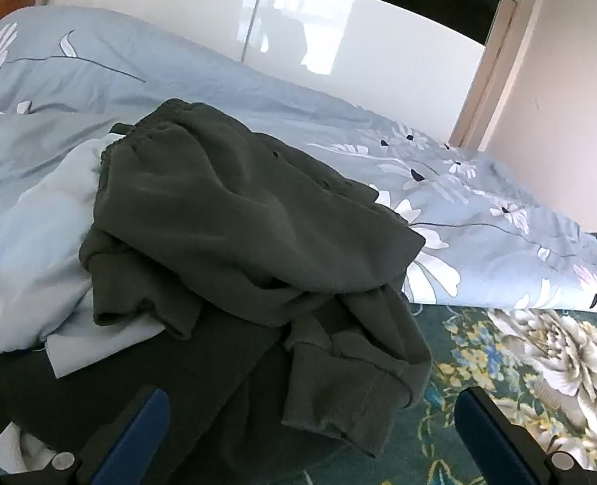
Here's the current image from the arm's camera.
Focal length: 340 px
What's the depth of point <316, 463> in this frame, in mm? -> 188 millimetres
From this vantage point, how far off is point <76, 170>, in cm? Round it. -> 29 centimetres
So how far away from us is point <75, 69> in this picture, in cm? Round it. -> 56 centimetres
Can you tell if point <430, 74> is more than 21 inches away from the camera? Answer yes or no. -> Yes
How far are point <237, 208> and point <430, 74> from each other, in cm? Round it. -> 144 centimetres
